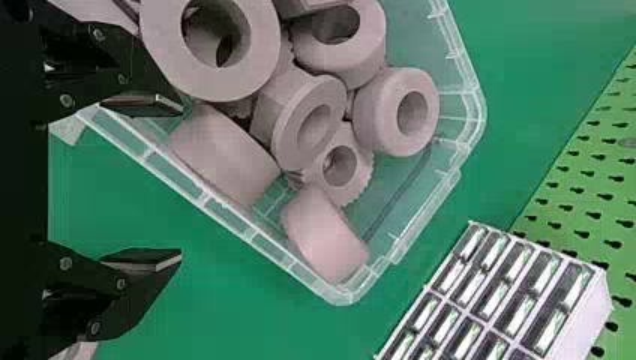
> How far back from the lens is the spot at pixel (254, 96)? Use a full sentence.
Looking through the camera, the spot at pixel (254, 96) is about 30.2 cm away.
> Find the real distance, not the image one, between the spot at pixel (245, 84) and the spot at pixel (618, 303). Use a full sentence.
The segment joining the spot at pixel (245, 84) and the spot at pixel (618, 303) has a length of 71.4 cm.
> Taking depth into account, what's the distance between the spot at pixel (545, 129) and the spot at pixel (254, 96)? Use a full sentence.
Measured in 3D, the distance from the spot at pixel (545, 129) to the spot at pixel (254, 96) is 71.7 cm.
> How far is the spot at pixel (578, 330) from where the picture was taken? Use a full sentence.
The spot at pixel (578, 330) appears at a camera distance of 48.0 cm.
